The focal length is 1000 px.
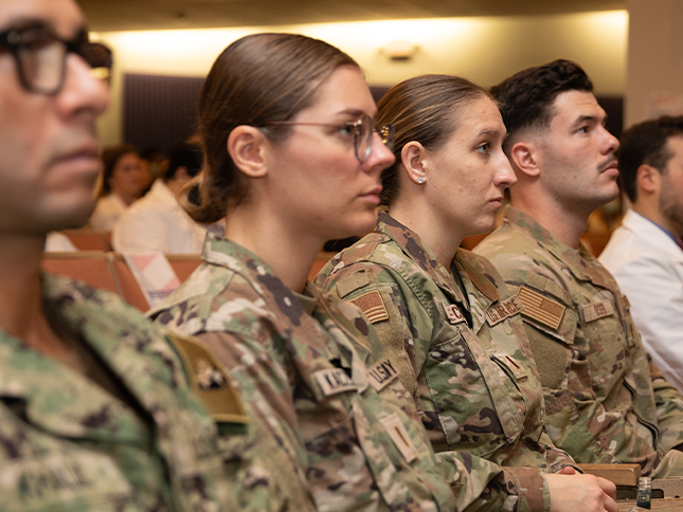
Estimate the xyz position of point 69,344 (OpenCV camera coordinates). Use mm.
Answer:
(-271, 89, 1021)

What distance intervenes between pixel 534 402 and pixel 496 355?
122 millimetres

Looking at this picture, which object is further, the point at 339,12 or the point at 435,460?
the point at 339,12

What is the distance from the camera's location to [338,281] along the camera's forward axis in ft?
5.88

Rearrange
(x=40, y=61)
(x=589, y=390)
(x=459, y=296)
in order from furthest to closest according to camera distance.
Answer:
(x=589, y=390)
(x=459, y=296)
(x=40, y=61)

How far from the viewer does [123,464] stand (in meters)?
0.92

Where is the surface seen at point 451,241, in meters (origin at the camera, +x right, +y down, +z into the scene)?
(0.22, -0.03, 2.02)

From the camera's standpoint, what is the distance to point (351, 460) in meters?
1.27

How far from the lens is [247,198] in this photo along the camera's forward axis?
56.3 inches

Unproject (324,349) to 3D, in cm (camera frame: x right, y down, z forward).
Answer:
(-2, 12, 132)

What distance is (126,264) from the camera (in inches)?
127

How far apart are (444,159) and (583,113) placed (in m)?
0.64

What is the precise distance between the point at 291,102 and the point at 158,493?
0.62 meters

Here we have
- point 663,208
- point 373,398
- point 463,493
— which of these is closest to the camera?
point 373,398

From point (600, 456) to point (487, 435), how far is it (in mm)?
576

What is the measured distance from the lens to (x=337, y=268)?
1.85 meters

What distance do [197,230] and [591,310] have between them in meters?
3.52

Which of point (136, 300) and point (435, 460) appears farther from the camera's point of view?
point (136, 300)

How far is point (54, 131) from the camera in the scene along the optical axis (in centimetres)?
91

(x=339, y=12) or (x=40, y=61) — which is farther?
(x=339, y=12)

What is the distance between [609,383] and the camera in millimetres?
2343

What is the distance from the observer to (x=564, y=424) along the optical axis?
218cm

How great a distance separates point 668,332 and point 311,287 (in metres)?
1.72
